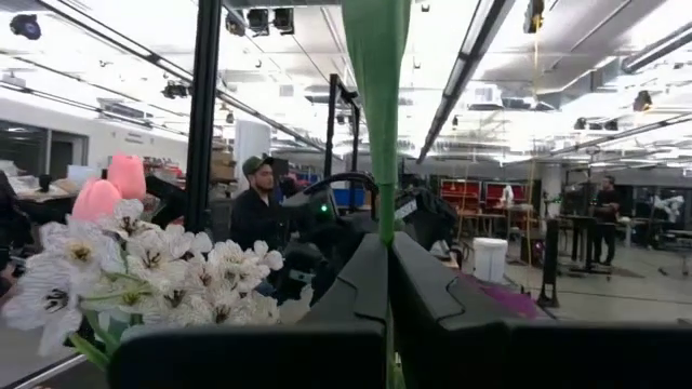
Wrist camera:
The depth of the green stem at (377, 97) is 0.098 m.
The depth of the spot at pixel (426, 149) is 4.958 m.
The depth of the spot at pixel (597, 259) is 4.917 m.
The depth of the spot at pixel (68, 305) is 0.192 m.
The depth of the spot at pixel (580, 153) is 4.909 m.
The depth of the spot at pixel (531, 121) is 4.868 m.
